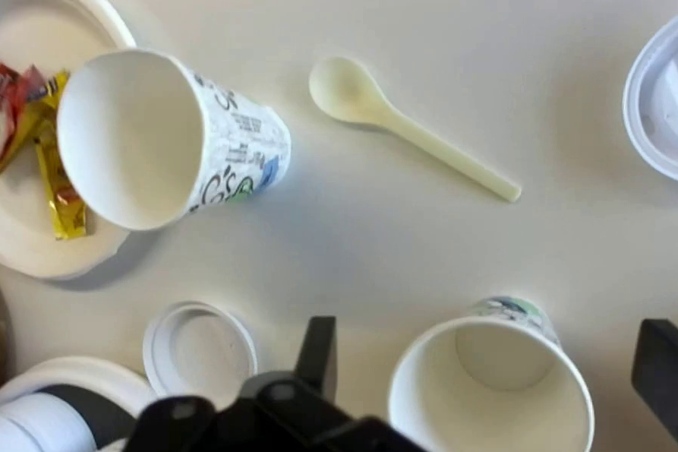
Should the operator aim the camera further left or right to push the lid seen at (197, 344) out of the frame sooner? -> right
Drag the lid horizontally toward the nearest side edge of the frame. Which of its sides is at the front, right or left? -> left
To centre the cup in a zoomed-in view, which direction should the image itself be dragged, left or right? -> right
